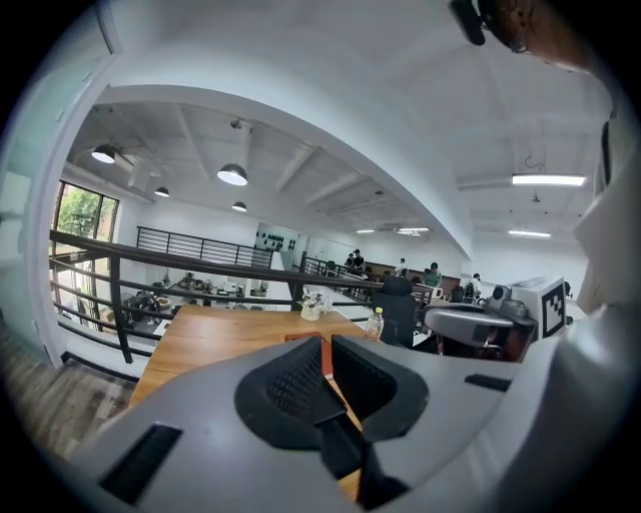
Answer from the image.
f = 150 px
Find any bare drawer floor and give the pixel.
I don't see the bare drawer floor anywhere in the frame.
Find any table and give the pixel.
219,336
